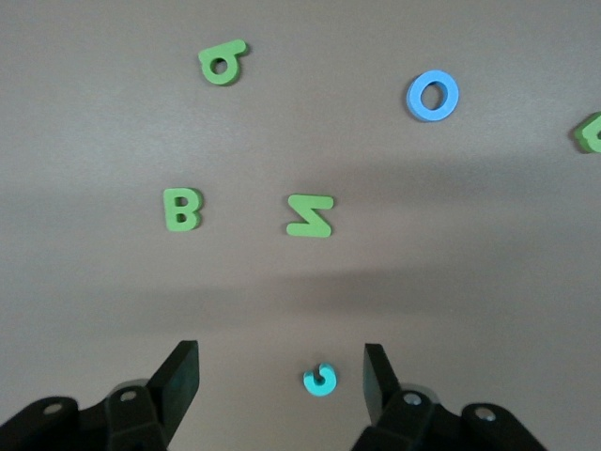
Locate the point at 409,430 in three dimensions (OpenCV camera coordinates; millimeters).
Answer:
(28, 54, 96)

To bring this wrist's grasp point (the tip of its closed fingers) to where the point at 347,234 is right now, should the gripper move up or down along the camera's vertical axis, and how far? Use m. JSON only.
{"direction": "up", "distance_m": 0.059}

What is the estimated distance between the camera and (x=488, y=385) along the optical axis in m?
0.291

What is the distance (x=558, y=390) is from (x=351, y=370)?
16.9cm

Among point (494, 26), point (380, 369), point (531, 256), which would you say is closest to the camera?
point (380, 369)

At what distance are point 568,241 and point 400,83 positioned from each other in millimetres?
172

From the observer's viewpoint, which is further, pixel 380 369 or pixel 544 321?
pixel 544 321

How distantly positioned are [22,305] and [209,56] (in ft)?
0.777

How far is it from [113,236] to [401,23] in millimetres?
253

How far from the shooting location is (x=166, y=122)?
25.4 cm

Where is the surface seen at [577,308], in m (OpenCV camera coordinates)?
(0.212, 0.061, 0.279)

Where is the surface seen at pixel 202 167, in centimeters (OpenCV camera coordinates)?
(-7.2, -4.4, 26.0)

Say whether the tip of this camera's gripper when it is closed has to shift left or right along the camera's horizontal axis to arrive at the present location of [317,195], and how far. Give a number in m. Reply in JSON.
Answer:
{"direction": "right", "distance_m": 0.021}

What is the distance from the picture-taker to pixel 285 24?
0.242 metres

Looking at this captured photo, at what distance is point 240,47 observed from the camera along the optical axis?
0.786 ft

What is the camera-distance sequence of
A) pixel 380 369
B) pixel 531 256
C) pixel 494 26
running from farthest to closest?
pixel 531 256, pixel 494 26, pixel 380 369

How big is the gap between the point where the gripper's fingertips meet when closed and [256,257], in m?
0.118

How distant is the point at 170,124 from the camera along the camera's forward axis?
0.254m

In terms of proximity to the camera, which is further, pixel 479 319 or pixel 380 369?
pixel 479 319

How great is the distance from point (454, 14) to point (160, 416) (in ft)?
0.918

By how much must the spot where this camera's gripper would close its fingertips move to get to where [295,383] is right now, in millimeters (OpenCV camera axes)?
(4, 62, 127)

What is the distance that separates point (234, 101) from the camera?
25.1 cm

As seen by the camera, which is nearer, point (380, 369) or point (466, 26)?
point (380, 369)

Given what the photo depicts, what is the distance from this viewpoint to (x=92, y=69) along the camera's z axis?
24.8 centimetres

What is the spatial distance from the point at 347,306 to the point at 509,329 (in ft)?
0.421

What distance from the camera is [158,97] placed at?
0.251m

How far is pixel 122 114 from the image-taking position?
0.253 meters
